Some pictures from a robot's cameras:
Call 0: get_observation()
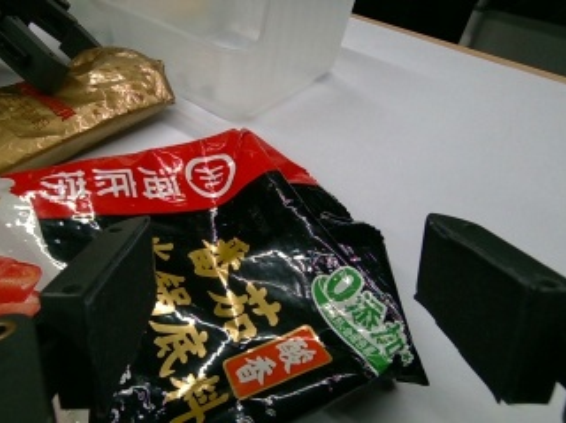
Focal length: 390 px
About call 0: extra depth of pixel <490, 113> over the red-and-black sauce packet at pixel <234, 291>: 16.9 centimetres.
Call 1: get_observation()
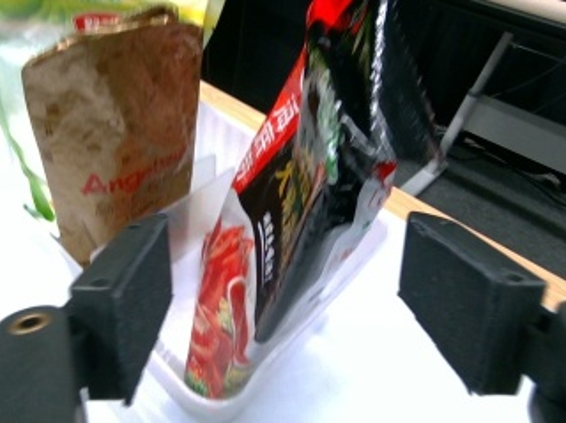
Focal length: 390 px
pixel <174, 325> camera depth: 25.2 centimetres.
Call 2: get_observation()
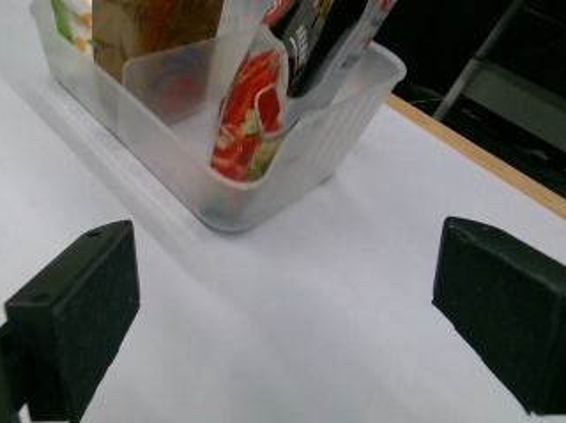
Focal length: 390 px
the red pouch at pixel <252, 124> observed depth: 21.1 centimetres.
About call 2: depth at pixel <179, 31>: 23.4 centimetres.
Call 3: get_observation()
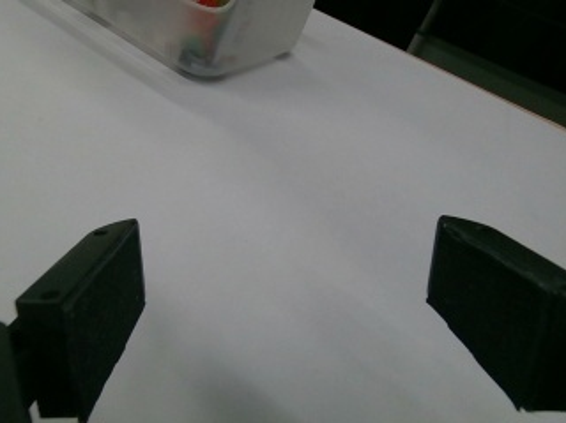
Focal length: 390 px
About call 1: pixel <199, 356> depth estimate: 20.5 centimetres.
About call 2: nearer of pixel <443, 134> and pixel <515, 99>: Pixel <443, 134>.
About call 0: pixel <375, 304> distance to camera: 13.2 centimetres.
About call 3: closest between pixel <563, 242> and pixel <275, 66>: Pixel <563, 242>.
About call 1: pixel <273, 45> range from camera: 151.1 centimetres.
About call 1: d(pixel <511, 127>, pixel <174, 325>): 159.1 centimetres.
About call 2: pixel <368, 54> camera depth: 26.0 centimetres.
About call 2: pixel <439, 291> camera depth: 9.7 centimetres.
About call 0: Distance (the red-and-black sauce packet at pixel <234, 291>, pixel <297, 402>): 4.6 centimetres.
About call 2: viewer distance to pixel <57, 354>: 5.9 centimetres.
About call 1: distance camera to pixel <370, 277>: 31.9 centimetres.
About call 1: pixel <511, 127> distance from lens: 149.0 centimetres.
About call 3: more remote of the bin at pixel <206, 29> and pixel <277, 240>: The bin at pixel <206, 29>.
